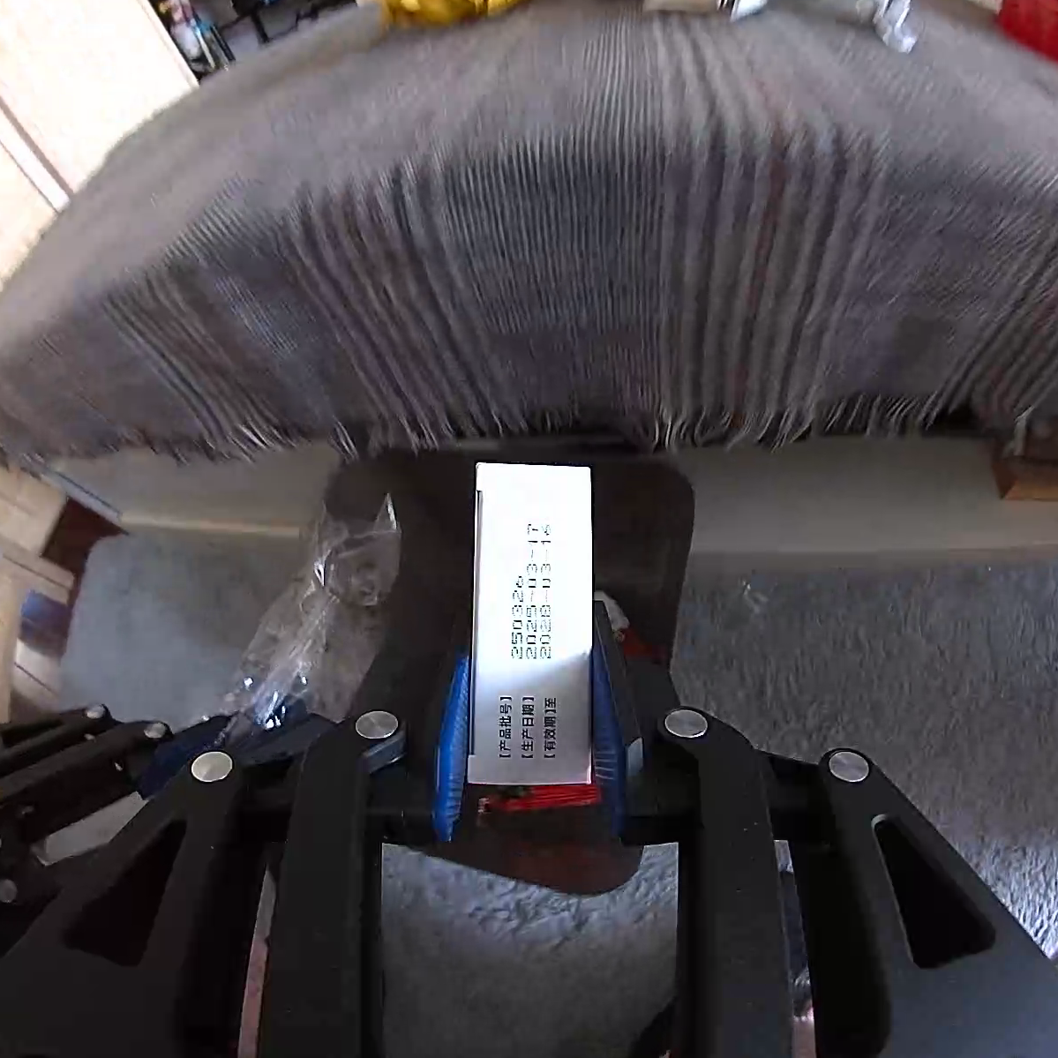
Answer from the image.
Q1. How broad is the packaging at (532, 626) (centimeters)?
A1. 2.3

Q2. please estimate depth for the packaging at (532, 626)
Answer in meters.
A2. 0.104

